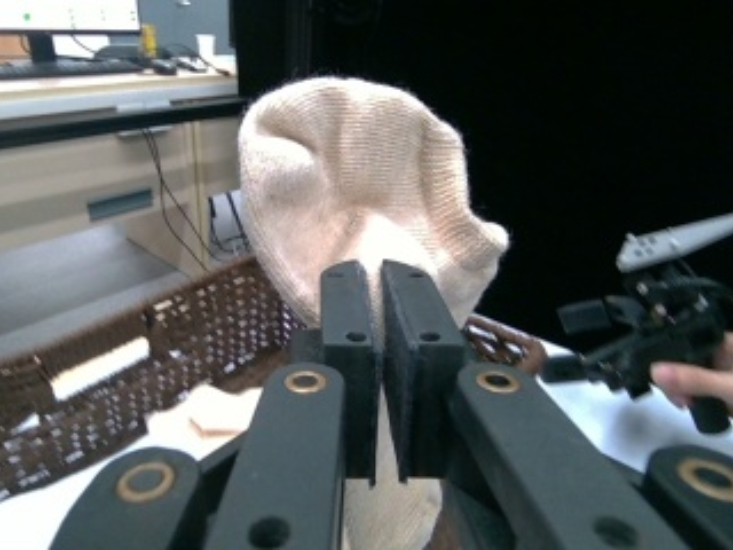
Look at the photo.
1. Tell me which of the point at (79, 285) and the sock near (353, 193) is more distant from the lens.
That's the point at (79, 285).
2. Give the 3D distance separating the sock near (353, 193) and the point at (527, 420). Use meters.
I'd say 0.082 m.
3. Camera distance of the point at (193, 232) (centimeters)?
Somewhere near 181.3 cm.
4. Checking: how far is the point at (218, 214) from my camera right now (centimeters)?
Close to 197.9 cm.
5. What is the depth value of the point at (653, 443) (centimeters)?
Roughly 44.8 cm.
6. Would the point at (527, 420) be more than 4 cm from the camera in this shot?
Yes
